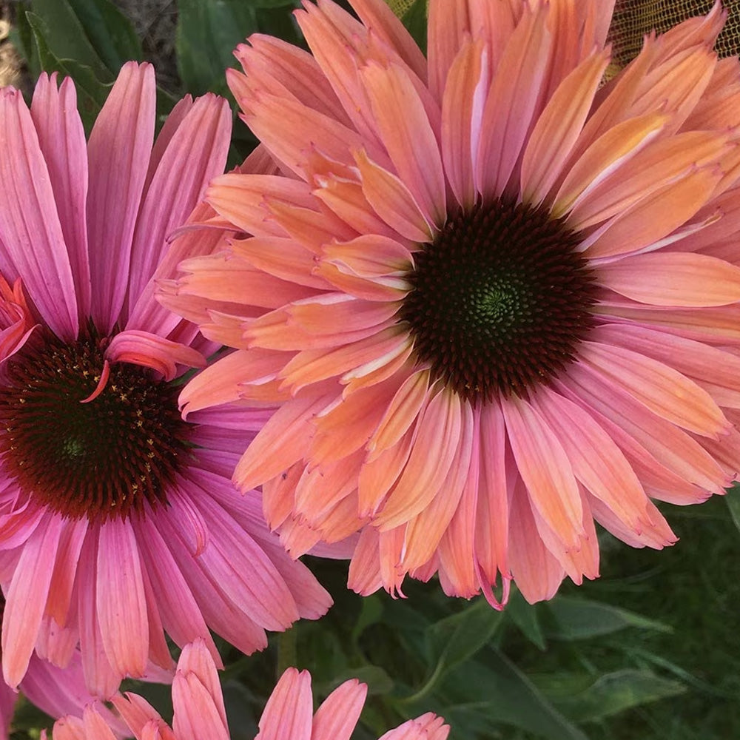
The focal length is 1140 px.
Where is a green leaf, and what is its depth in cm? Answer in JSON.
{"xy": [617, 695], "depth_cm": 26.6}
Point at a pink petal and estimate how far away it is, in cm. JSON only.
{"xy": [118, 184], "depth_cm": 18.4}
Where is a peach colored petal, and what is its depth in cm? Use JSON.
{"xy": [493, 495], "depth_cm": 18.2}
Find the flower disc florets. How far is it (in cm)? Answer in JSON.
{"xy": [499, 300], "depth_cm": 18.5}
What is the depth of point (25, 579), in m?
0.193
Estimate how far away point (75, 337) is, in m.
0.193
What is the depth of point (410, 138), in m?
0.162
